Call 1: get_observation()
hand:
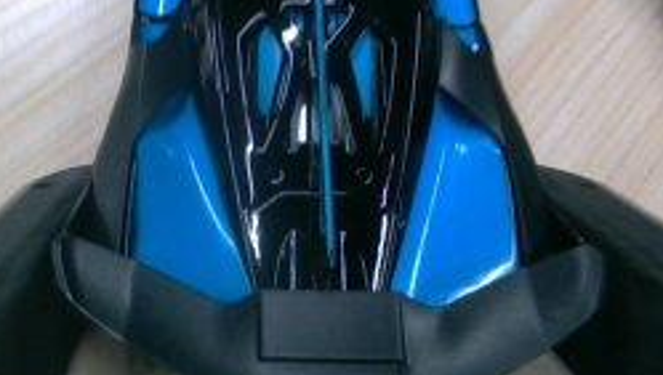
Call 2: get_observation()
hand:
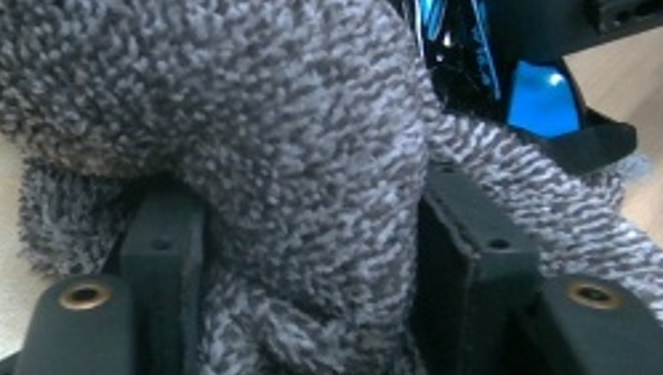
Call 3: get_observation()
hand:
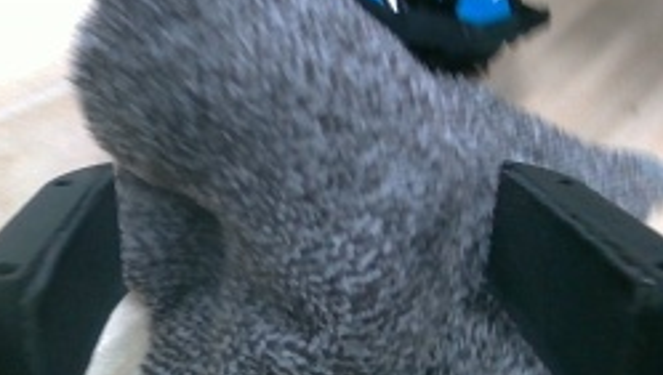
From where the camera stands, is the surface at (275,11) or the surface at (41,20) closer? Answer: the surface at (275,11)
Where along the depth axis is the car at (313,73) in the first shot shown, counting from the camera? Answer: about 7.9cm
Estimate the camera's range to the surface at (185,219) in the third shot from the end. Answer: about 7.2cm
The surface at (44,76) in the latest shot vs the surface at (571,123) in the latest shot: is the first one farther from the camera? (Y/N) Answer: N
